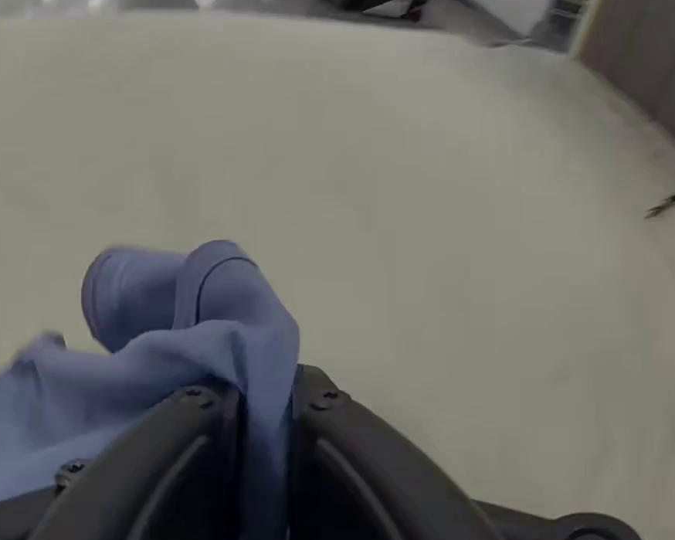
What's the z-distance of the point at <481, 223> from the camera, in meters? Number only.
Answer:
0.490
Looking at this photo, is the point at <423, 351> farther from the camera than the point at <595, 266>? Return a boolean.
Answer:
false
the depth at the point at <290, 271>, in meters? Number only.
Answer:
0.383
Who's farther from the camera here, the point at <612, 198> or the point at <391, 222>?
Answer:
point at <612, 198>
